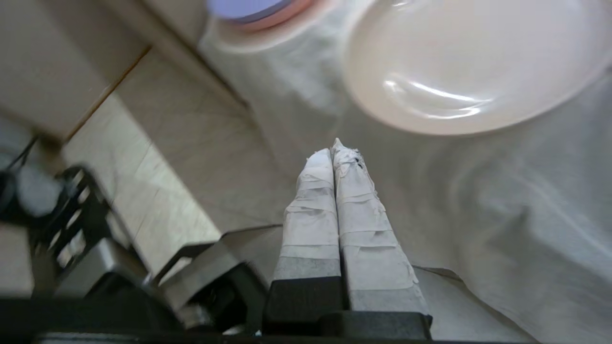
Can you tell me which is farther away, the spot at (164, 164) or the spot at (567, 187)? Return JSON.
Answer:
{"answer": "spot at (164, 164)"}
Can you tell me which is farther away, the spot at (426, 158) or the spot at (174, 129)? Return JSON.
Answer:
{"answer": "spot at (174, 129)"}
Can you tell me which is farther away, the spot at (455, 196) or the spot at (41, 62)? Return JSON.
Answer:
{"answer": "spot at (41, 62)"}
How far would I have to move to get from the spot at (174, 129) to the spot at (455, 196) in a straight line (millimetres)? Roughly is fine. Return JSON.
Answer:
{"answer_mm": 1229}
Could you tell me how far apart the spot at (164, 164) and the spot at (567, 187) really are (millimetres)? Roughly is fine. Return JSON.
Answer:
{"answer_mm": 1229}
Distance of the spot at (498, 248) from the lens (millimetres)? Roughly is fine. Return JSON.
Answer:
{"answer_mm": 250}
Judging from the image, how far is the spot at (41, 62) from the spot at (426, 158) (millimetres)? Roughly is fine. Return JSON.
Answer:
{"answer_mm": 1661}
